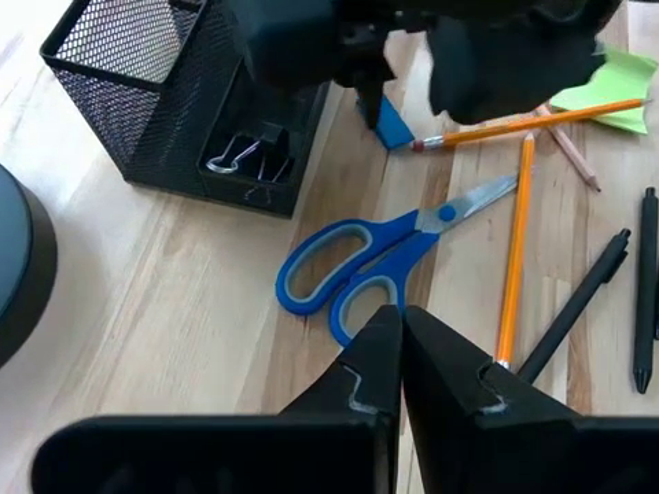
<question>If the aim is to nudge the binder clip located at [240, 148] so it ends up further from the blue-handled scissors located at [372, 257], should the gripper contact the binder clip located at [240, 148] on its left or right side from the camera's perspective?</question>
<answer>right</answer>
<question>If a robot misplaced the blue-handled scissors located at [372, 257] onto the binder clip located at [240, 148]'s location, which direction in the image fixes it, right or left?</question>
<answer>right</answer>
<question>If each object's y is its pixel distance from the top edge of the image, which is farther from zero, the blue-handled scissors located at [372, 257] or the binder clip located at [240, 148]?</question>
<answer>the blue-handled scissors</answer>
